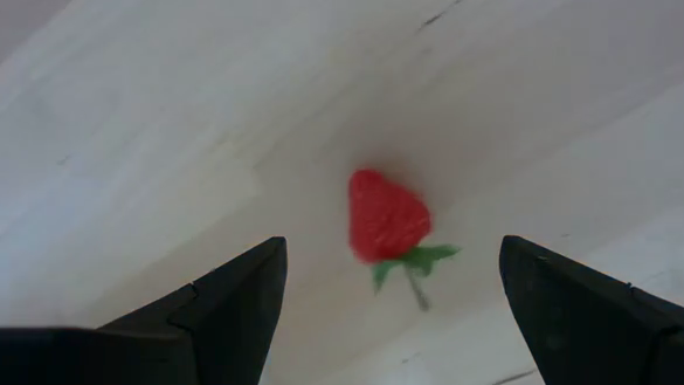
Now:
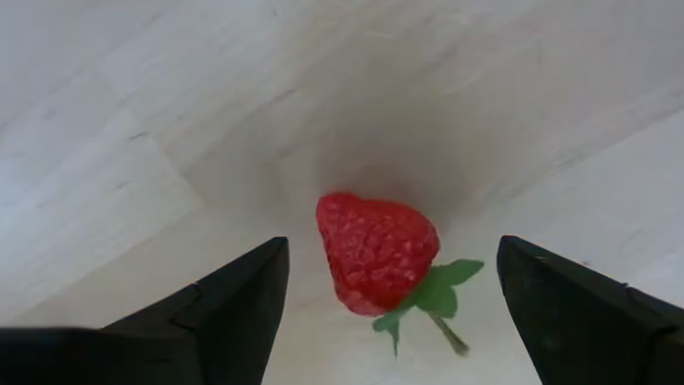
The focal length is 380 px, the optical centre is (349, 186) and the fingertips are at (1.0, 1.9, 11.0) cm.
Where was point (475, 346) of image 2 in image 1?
[437, 306]
